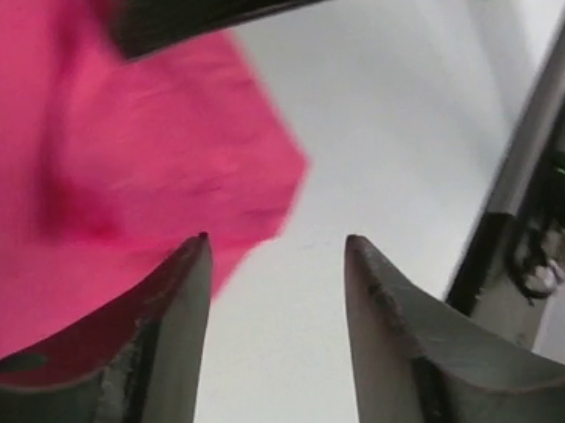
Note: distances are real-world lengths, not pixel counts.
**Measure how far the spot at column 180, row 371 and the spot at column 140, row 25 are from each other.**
0.124 meters

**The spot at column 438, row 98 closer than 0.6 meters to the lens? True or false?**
true

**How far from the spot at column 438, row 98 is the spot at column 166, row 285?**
0.304 meters

